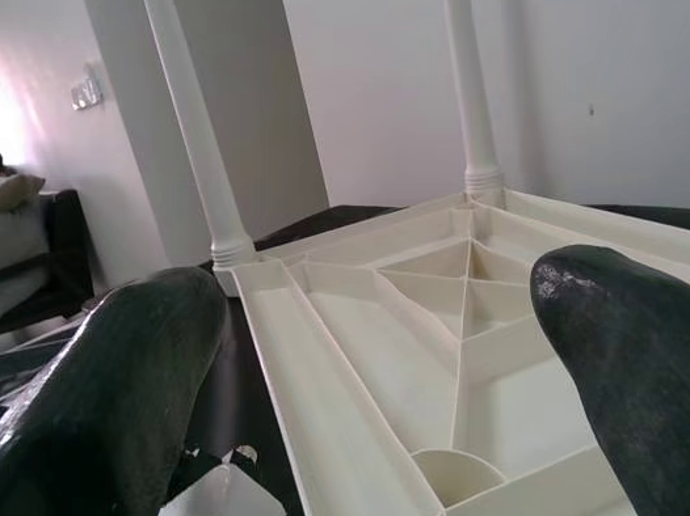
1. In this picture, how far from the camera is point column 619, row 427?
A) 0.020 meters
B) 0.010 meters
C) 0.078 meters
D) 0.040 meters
C
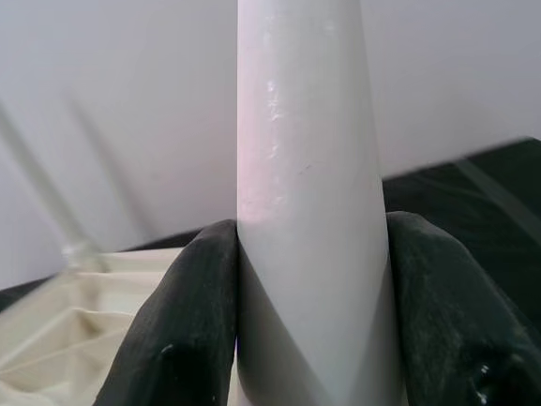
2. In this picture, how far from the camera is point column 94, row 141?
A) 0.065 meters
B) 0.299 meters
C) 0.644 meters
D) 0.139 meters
C
